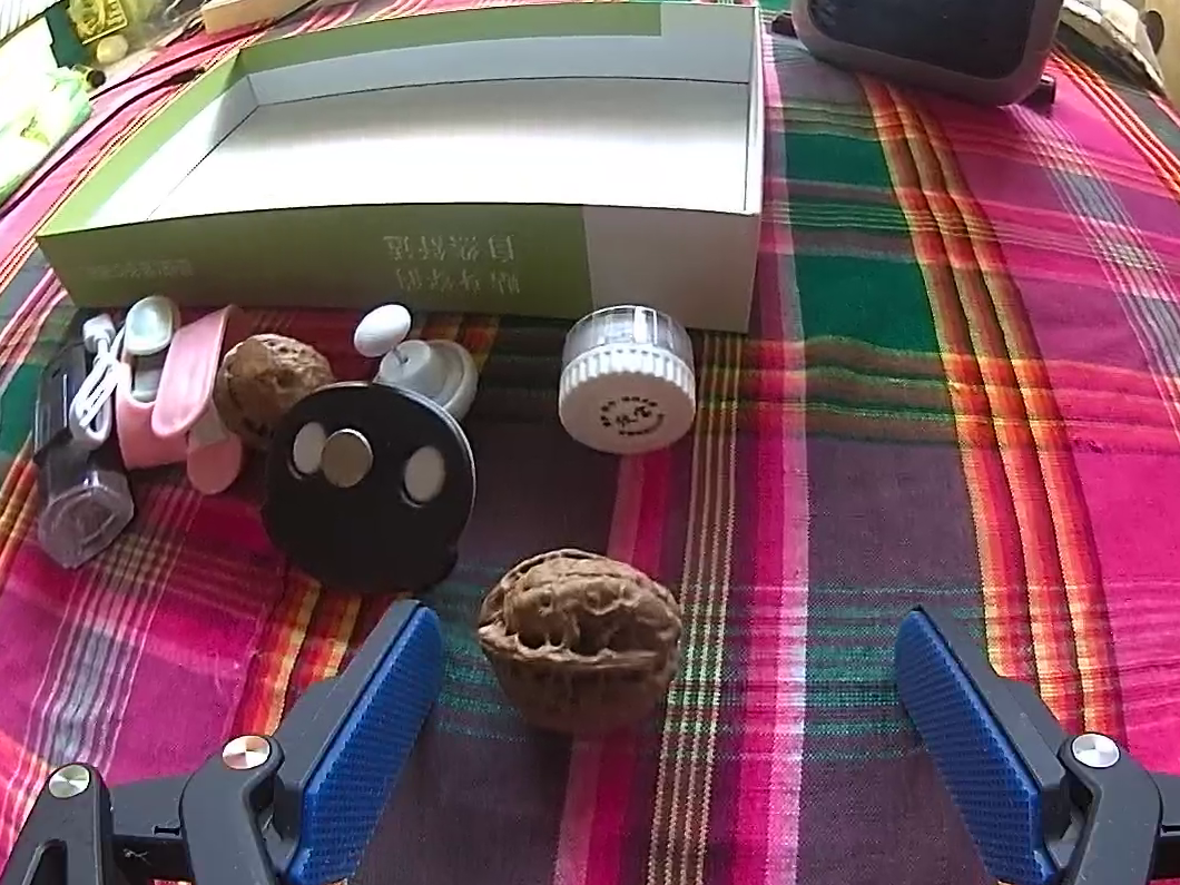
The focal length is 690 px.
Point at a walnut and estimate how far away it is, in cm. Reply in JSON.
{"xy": [580, 639], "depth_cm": 9.6}
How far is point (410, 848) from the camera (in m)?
0.095
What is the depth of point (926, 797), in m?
0.100
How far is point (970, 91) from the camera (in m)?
0.245
